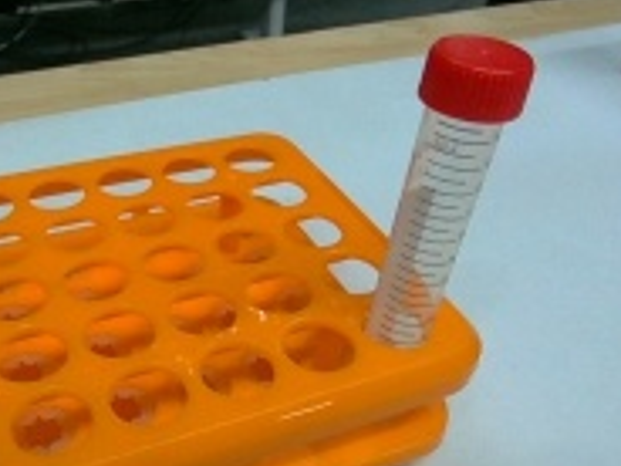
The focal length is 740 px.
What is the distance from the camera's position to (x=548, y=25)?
592 mm

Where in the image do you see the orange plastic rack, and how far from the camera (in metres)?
(55,369), 0.173 metres

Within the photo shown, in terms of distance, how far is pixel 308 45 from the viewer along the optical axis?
517 mm

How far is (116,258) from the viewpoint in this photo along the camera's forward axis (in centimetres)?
20.3

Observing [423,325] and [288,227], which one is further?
[288,227]

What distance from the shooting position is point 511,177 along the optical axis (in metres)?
0.361

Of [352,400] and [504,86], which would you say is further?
[352,400]

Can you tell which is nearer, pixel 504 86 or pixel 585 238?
pixel 504 86

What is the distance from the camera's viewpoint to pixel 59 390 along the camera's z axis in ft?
0.532

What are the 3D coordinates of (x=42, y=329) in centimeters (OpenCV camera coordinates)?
(-6.8, 2.4, 17.8)

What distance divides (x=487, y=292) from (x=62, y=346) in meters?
0.171

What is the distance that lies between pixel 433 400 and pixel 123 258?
0.093m

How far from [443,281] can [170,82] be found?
1.025 feet

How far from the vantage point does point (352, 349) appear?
18.7 cm

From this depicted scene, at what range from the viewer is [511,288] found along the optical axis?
0.962ft

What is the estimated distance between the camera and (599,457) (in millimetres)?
231

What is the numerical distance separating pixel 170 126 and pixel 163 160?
0.123 metres

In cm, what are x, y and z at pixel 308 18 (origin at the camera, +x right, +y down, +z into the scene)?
(-1.4, -63.8, 224.0)
